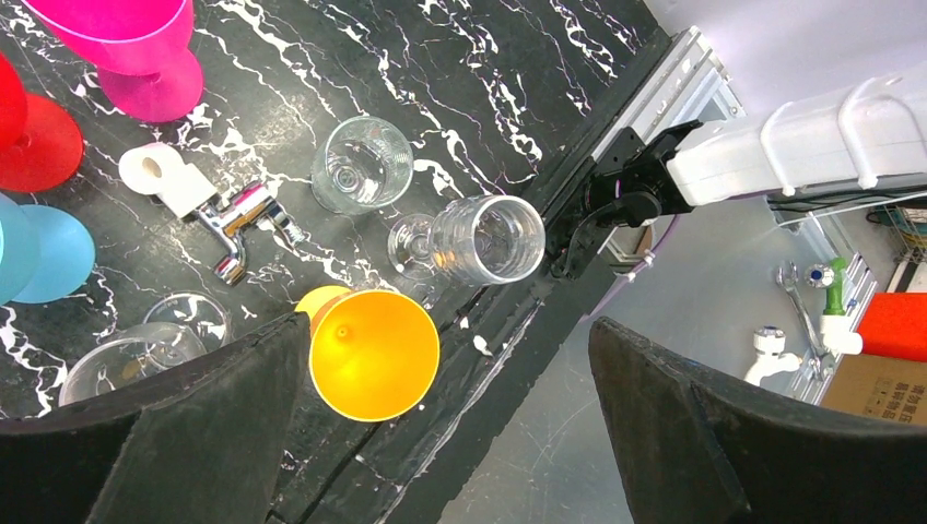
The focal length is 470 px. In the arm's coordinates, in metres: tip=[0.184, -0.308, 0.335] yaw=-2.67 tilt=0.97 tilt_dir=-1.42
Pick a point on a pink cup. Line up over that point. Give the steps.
Pink cup: at (137, 64)
Spot straight below the gripper: (343, 299)
Gap right in the picture ≈ -0.117 m
Gap up in the picture ≈ 0.138 m
Picture right, in the arm's axes = (cos(yaw), sin(yaw)) = (cos(-2.67), sin(-2.67)) = (-0.891, -0.454)
Picture up, in the arm's axes = (-sin(yaw), cos(yaw)) = (0.454, -0.891)
Move = gap right × picture right + gap up × picture up = -0.117 × (-0.891, -0.454) + 0.138 × (0.454, -0.891) = (0.167, -0.070) m
New position = tip + move = (0.184, -0.308) + (0.167, -0.070) = (0.351, -0.378) m
Length of the move = √(0.167² + (-0.070)²) = 0.181 m
Already lined up (within 0.02 m)? 0.181 ≥ 0.02, so no
